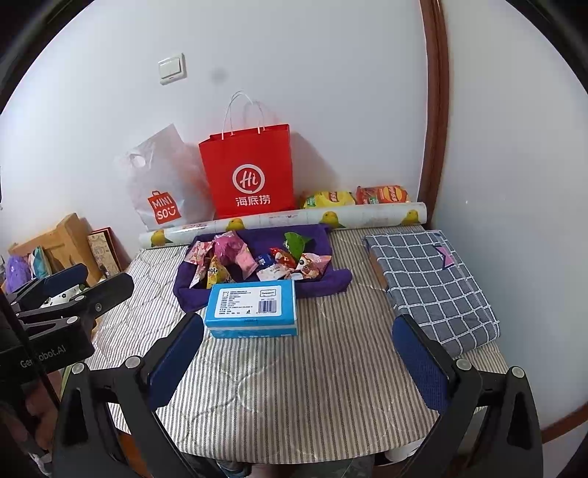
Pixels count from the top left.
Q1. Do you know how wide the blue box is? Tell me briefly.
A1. The width of the blue box is 98mm.

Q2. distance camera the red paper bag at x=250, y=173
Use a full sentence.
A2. The camera sees the red paper bag at x=250, y=173 at a depth of 543mm.

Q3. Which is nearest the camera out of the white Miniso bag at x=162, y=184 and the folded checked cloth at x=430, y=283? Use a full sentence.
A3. In the depth comparison of the white Miniso bag at x=162, y=184 and the folded checked cloth at x=430, y=283, the closer one is the folded checked cloth.

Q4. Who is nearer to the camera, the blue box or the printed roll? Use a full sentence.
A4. Comparing the blue box and the printed roll, the smaller distance from the camera belongs to the blue box.

